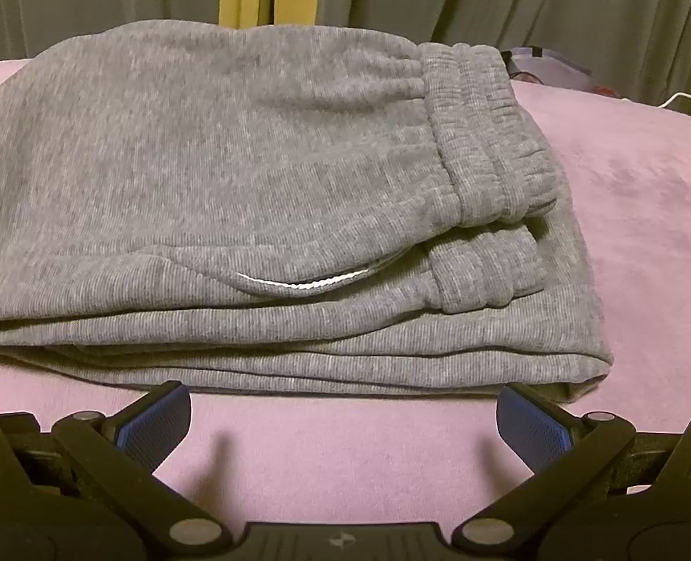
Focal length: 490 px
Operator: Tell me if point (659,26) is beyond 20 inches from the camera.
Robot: Yes.
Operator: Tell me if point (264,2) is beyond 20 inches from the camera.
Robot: Yes.
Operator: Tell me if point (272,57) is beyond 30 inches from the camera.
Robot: No.
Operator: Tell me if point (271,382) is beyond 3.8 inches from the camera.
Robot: Yes.
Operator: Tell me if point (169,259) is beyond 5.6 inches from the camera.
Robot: Yes.
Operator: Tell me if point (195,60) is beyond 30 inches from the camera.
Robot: No.
